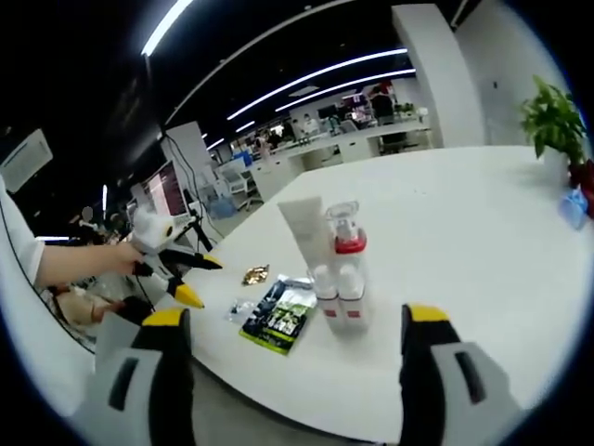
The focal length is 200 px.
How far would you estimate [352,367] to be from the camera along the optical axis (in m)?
0.187

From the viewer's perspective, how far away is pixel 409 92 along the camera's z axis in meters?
3.682

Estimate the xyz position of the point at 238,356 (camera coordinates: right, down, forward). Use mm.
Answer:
(-92, 218, 252)

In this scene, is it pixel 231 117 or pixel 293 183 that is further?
pixel 231 117

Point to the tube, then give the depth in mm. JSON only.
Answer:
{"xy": [311, 237], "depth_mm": 233}

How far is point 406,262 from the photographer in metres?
0.308

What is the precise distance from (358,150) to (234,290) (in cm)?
225.5

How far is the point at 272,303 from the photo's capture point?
0.342m

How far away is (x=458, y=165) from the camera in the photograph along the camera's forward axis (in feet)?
1.808

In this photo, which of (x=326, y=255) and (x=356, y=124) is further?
(x=356, y=124)

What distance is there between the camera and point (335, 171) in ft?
3.400

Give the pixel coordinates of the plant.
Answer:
(556,115)

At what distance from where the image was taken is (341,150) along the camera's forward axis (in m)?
2.310

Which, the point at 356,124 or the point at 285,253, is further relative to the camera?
the point at 356,124

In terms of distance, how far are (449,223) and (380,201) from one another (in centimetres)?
24.0

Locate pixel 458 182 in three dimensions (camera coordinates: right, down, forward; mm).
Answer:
(523, -128, 454)

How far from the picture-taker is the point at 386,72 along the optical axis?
360.4 centimetres

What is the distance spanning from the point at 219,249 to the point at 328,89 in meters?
5.324

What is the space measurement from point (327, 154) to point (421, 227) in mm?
3817
